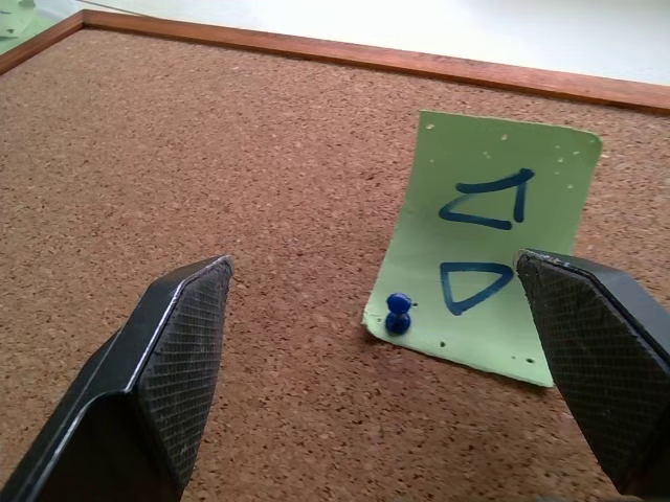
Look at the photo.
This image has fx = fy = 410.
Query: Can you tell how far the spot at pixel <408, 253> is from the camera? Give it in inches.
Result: about 5 inches
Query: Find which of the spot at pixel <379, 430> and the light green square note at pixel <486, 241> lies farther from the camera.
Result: the light green square note at pixel <486, 241>
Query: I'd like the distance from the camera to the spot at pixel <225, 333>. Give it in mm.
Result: about 123 millimetres
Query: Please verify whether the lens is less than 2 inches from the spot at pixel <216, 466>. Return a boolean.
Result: false
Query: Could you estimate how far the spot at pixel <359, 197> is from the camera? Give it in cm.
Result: about 15 centimetres
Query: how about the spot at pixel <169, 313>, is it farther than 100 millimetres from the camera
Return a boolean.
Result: false
